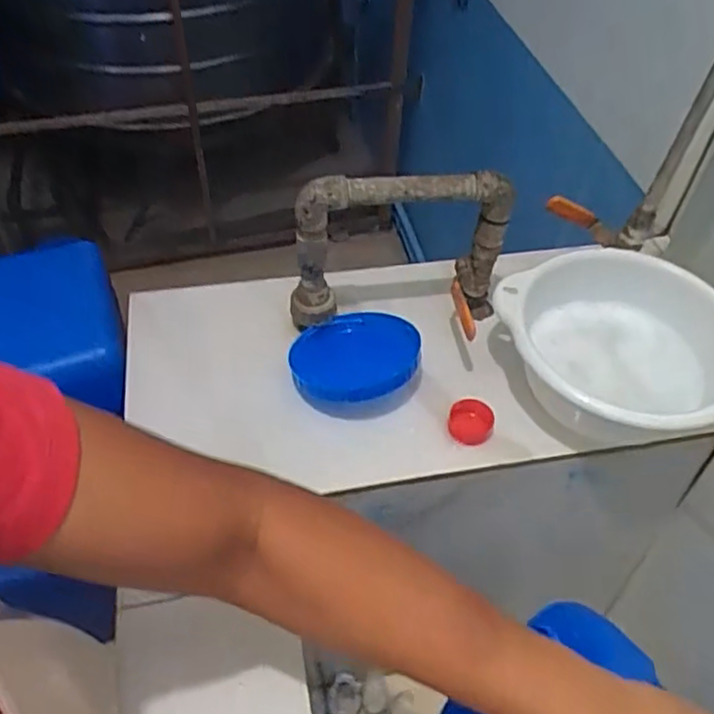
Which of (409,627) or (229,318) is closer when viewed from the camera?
(409,627)

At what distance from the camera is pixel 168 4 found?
152.0 cm

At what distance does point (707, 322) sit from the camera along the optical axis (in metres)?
0.601

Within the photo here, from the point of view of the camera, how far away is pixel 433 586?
1.124 ft

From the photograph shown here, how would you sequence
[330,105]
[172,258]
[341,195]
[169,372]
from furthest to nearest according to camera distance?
[172,258] → [330,105] → [169,372] → [341,195]

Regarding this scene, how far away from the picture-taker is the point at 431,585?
34.3cm

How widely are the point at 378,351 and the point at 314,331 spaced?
79 mm

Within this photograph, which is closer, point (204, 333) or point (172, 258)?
point (204, 333)

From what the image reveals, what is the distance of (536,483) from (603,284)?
20.8 centimetres

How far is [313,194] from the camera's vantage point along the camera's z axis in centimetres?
54.3

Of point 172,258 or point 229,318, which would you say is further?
point 172,258

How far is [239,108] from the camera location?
1.699 m

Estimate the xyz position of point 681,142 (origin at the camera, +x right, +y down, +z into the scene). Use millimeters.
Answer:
(287, -189, 585)

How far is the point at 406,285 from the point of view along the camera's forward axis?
722 millimetres

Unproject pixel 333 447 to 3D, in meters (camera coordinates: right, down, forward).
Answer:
(-0.021, 0.081, 0.593)

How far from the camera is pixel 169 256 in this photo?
6.796ft

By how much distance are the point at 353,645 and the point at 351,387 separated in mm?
260

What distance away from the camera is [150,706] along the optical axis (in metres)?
0.448

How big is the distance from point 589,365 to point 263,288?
13.17 inches

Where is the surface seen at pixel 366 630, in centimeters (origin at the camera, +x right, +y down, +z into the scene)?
(0.5, 13.9, 33.7)

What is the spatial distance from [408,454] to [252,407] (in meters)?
0.151

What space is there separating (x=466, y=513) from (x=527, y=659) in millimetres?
275

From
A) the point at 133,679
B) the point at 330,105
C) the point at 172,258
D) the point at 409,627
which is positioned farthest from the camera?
the point at 172,258
